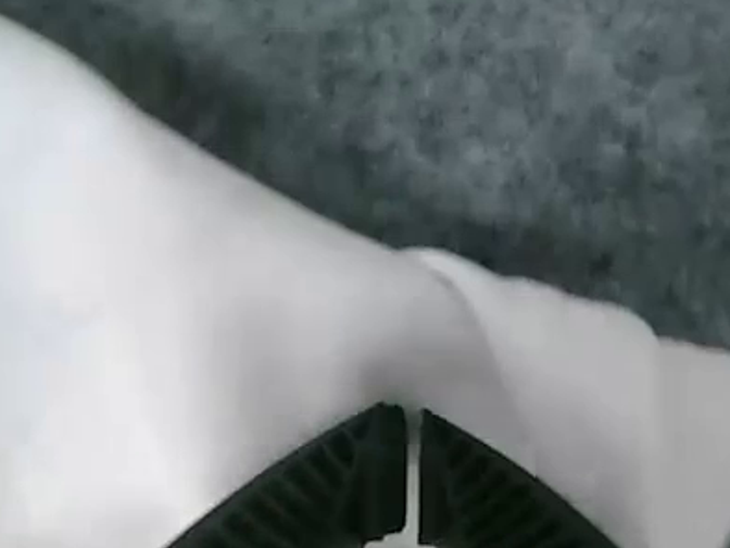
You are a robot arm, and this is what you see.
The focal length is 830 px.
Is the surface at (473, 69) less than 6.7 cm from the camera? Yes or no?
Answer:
no
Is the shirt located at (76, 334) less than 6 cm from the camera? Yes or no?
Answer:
no
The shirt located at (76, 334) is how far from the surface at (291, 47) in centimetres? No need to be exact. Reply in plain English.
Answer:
The shirt located at (76, 334) lies at a distance from the surface at (291, 47) of about 5 cm.
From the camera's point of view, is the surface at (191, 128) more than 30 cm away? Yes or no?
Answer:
no
